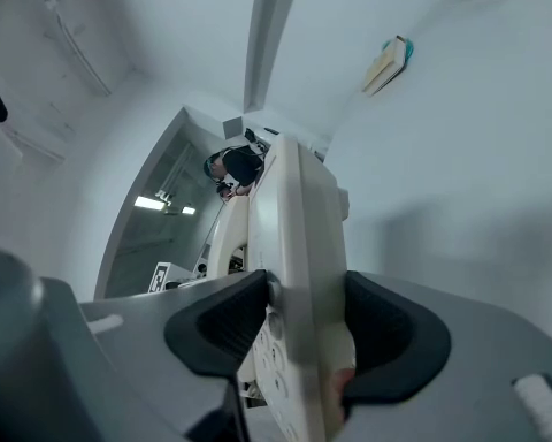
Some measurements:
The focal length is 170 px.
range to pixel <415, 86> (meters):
0.27
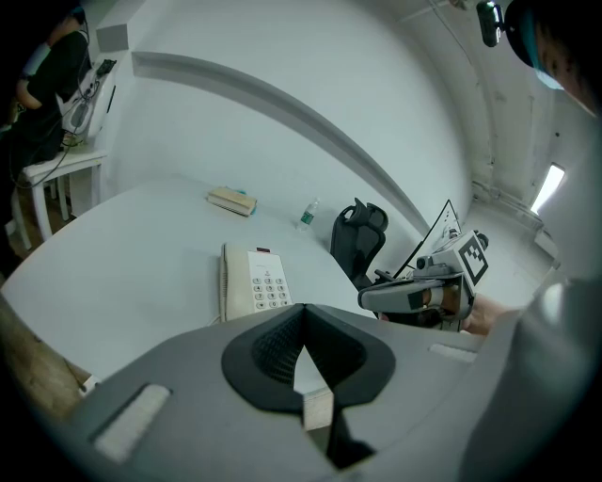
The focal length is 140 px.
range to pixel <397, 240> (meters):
1.75
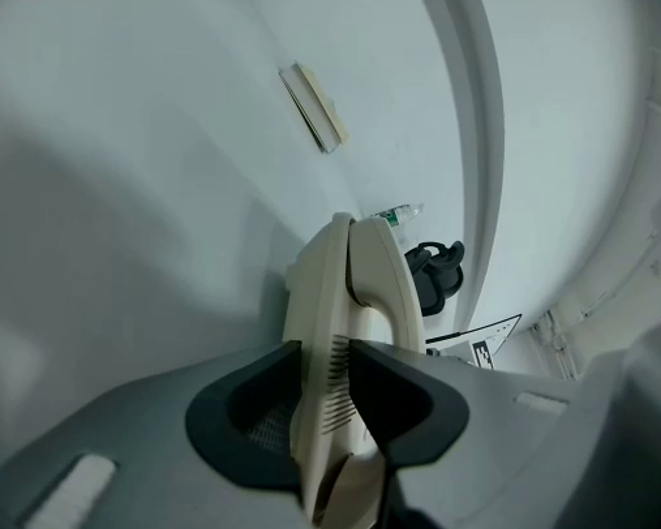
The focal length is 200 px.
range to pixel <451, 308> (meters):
1.83
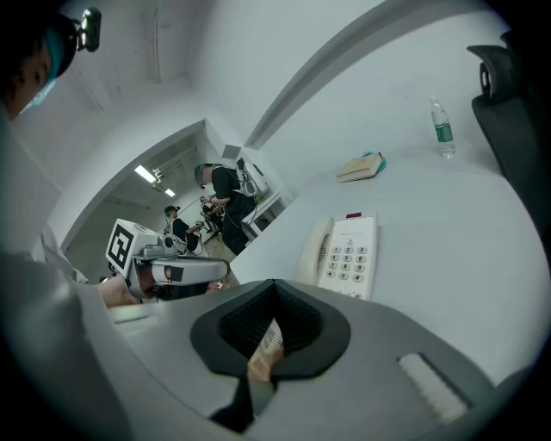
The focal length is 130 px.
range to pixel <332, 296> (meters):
0.07
